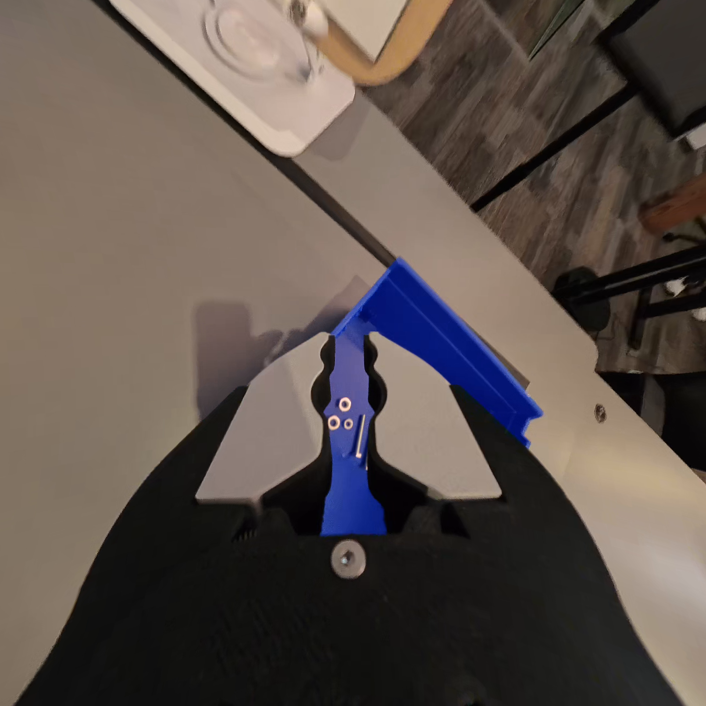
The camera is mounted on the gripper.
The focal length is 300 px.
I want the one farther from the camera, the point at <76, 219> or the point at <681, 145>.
The more distant is the point at <681, 145>.

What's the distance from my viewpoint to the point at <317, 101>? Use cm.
It's about 35.6 centimetres away.

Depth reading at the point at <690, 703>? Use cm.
Maybe 52.6 centimetres.

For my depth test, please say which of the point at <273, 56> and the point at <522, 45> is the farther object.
I think the point at <522, 45>.

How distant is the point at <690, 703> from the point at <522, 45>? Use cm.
Just about 296.5 centimetres.

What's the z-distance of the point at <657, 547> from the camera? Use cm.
The camera is 55.6 centimetres from the point at <657, 547>.

